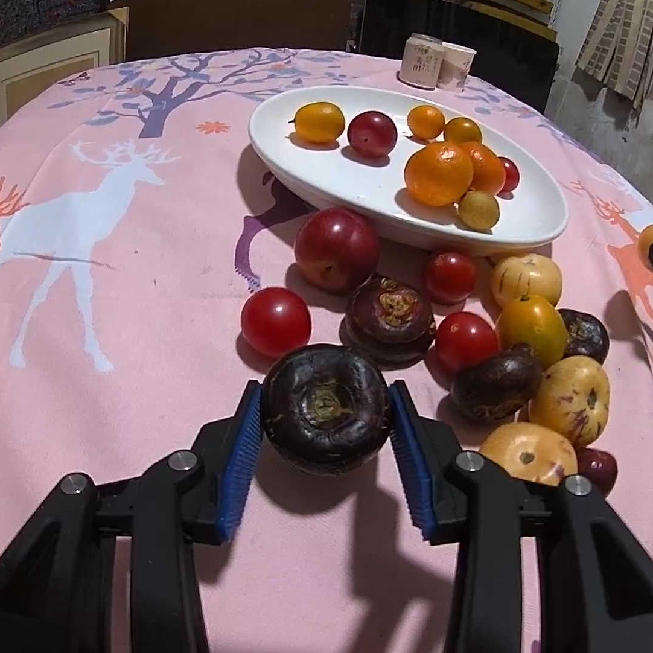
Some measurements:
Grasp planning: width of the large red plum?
0.040 m
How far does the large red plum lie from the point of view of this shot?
0.167 m
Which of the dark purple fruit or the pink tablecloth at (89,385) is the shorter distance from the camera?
the dark purple fruit
